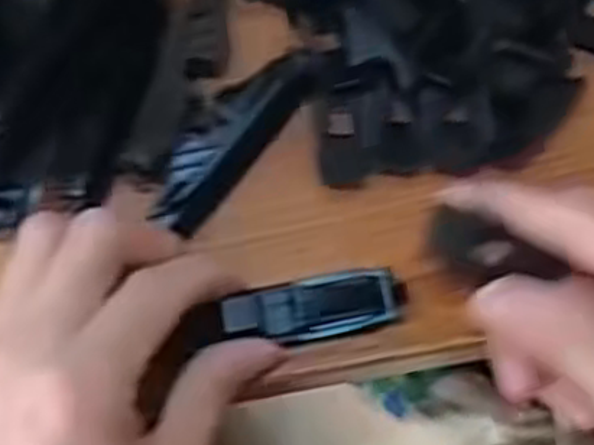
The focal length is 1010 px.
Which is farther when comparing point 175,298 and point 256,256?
point 256,256

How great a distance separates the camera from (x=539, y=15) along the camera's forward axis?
341mm

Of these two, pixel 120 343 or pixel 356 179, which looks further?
pixel 356 179

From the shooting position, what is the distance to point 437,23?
0.336 m

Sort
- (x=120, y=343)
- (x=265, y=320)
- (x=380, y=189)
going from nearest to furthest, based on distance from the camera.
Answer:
1. (x=120, y=343)
2. (x=265, y=320)
3. (x=380, y=189)

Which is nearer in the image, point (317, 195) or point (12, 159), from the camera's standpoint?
point (12, 159)

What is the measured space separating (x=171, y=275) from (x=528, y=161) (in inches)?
5.09

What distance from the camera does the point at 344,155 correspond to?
0.340m

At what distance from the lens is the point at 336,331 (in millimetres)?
310

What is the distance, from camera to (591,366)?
0.892 feet

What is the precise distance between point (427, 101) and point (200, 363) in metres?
0.116

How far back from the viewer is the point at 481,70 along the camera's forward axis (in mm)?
332

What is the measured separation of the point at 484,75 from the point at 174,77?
0.100m

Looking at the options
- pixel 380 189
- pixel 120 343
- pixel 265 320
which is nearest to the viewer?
pixel 120 343

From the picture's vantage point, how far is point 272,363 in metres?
0.306

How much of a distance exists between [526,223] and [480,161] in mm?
54

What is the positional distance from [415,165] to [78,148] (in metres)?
0.111

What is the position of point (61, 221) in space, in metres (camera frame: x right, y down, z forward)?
(-0.067, 0.000, 0.286)

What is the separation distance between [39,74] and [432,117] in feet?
0.418

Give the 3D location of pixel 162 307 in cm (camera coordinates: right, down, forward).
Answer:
(-3.7, 2.3, 27.3)

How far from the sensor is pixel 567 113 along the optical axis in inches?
13.51

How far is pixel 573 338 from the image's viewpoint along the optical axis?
0.912 feet

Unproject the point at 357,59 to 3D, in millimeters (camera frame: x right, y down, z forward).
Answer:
(19, -52, 330)
